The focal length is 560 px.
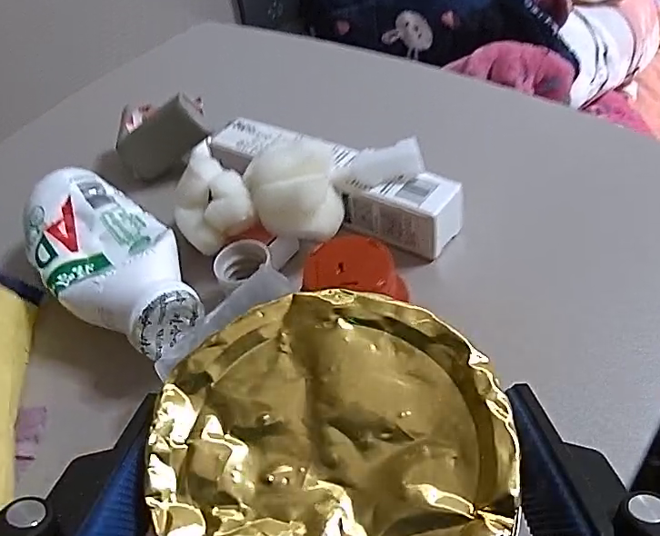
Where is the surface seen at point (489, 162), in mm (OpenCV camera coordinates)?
(88, -59, 298)

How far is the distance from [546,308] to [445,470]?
0.507ft

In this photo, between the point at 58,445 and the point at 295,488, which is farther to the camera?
the point at 58,445

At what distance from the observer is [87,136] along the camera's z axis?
390 millimetres

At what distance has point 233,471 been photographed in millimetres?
92

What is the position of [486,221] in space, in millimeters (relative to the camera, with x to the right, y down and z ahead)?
(77, -23, 266)

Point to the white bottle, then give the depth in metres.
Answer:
[104, 237], 0.250 metres

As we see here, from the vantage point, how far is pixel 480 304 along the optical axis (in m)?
0.231

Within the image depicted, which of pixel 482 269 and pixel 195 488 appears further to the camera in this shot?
pixel 482 269

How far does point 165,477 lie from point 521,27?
508mm

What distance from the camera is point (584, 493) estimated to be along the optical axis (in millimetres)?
77

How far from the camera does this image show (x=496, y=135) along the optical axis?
0.314 meters

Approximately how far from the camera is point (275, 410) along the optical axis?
9.9 centimetres

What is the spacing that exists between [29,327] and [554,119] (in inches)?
12.68

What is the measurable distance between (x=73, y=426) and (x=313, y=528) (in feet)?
0.558

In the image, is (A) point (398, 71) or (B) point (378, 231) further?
(A) point (398, 71)

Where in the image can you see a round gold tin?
(335, 464)

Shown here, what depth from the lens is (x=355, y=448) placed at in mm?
94

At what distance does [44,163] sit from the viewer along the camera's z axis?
0.374 meters
